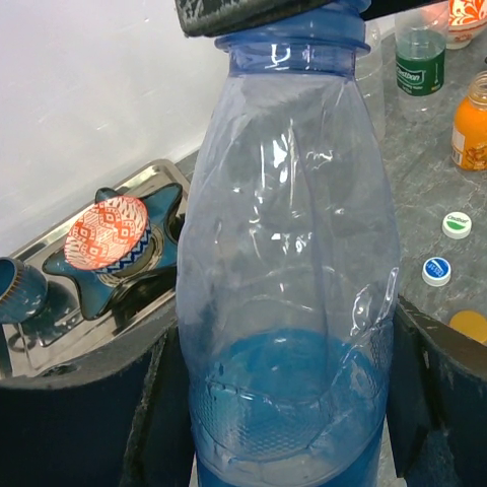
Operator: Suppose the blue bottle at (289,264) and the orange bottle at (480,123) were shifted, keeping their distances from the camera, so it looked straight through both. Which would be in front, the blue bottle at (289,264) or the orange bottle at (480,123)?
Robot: The blue bottle.
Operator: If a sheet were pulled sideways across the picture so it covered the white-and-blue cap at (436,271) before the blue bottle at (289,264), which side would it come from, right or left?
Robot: Right.
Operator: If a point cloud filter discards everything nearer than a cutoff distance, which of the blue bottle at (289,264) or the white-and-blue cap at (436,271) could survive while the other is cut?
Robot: The white-and-blue cap.
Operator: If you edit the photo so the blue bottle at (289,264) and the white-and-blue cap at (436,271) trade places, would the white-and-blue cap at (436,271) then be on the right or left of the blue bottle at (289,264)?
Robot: Left.
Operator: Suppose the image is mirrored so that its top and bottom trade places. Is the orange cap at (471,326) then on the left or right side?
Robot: Right.
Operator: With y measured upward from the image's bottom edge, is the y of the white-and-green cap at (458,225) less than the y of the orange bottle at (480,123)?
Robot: Yes.
